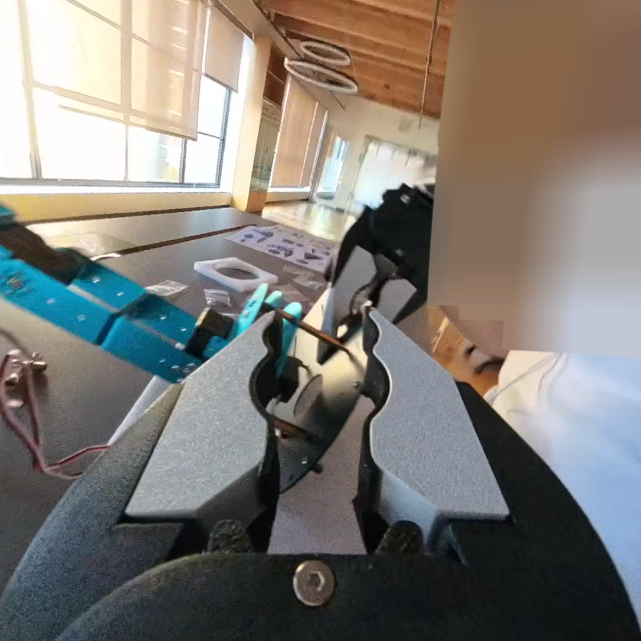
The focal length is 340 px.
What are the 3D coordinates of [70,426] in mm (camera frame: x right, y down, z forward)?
(-204, 88, 277)

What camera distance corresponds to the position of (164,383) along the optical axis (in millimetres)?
344

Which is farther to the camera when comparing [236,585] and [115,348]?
[115,348]

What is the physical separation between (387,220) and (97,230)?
0.669m

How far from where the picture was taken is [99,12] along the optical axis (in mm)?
3738

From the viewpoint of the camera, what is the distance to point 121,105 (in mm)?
4323

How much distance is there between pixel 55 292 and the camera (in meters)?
0.200

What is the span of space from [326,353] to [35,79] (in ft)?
15.244

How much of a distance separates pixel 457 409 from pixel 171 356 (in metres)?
0.187

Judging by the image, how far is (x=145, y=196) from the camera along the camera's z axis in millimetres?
4782

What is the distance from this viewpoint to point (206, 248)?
31.18 inches

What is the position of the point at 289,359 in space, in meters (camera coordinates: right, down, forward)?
(-0.024, 0.033, 0.272)

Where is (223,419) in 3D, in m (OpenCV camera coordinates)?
(-0.023, 0.024, 0.081)

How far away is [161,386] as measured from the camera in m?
0.340

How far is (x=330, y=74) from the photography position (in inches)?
162.24

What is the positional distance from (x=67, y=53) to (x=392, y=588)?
198.43 inches

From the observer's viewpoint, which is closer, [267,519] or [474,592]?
[474,592]

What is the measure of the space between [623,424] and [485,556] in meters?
0.238

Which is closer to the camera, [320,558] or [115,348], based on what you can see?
[320,558]

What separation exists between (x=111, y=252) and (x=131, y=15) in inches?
196.68

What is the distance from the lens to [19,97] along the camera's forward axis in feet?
10.863
